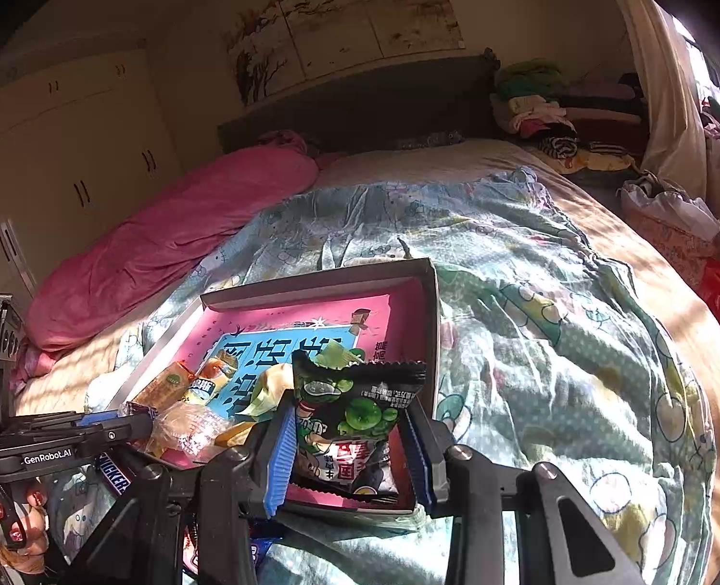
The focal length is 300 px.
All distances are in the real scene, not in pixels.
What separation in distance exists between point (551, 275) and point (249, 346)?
1.061ft

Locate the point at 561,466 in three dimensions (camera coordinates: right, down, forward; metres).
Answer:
(0.119, 0.097, 0.119)

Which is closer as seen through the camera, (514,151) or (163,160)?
(514,151)

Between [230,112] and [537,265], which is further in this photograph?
[230,112]

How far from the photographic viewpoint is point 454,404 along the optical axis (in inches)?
6.65

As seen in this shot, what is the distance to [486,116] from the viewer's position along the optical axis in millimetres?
1510

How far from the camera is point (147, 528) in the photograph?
0.122 ft

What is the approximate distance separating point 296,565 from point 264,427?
0.104 metres

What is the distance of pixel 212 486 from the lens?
0.181ft

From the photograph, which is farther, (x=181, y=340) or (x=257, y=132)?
(x=257, y=132)

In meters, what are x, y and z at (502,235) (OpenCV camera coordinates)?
(0.192, -0.080, 0.363)

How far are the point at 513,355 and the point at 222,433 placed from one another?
0.199 metres

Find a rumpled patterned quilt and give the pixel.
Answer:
[547,321]

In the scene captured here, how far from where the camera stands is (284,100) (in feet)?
6.178

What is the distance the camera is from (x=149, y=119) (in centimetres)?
196.2

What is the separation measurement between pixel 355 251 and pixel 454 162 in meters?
0.715

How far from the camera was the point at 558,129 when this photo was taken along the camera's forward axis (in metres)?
1.043

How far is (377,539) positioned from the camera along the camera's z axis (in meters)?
0.104
